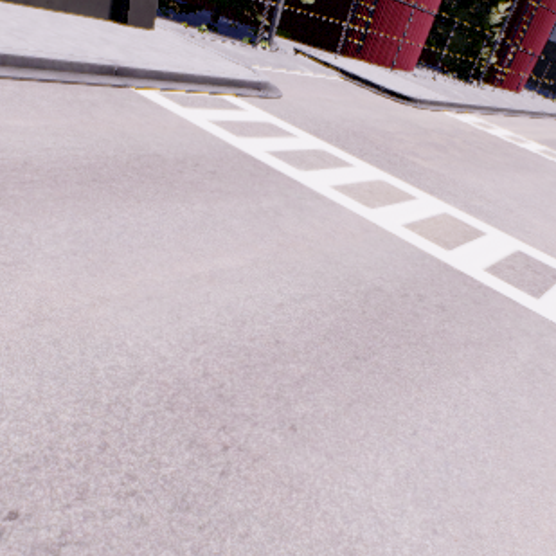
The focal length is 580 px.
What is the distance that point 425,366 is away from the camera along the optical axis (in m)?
5.32

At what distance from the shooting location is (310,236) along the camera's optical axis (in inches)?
288

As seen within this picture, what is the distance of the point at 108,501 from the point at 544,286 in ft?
23.7

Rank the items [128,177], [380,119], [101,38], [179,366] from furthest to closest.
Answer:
[380,119], [101,38], [128,177], [179,366]

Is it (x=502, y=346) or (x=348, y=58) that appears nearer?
(x=502, y=346)

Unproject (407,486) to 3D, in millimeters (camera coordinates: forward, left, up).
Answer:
(3814, -891, -1443)

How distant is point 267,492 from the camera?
11.2ft

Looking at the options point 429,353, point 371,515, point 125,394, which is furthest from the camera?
point 429,353

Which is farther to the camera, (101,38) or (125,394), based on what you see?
(101,38)

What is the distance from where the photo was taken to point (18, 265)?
15.8 ft

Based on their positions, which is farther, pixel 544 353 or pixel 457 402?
pixel 544 353

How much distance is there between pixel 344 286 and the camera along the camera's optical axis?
631 centimetres

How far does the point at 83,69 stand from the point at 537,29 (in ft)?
146

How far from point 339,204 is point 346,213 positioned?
12.7 inches

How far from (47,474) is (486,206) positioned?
1040cm

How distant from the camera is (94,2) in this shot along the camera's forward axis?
14.6 meters

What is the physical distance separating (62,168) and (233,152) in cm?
328

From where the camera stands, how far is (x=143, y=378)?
4.01 metres

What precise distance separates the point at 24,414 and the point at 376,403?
102 inches

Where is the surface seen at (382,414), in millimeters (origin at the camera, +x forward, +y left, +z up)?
(4455, -829, -1098)

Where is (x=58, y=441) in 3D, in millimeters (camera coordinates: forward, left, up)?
(3310, 1275, -966)

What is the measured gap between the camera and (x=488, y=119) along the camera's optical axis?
25.5 m

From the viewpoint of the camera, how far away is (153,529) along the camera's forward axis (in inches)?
117
